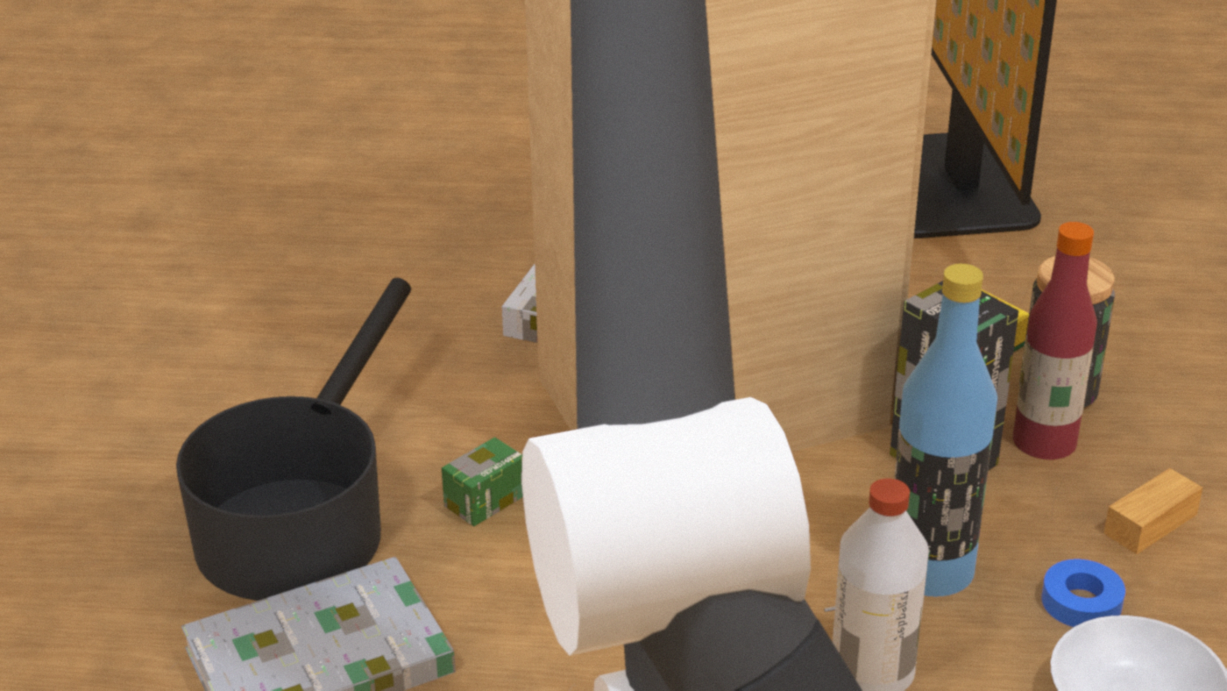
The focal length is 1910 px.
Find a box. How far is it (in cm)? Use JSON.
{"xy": [483, 481], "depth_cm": 168.9}
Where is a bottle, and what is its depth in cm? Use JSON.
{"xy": [949, 437], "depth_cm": 153.0}
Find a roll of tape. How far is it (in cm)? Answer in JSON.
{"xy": [1082, 580], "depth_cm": 162.6}
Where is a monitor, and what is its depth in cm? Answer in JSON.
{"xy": [989, 105], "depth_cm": 199.9}
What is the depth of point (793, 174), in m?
1.618
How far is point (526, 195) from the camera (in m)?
2.192
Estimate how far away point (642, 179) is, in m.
0.899
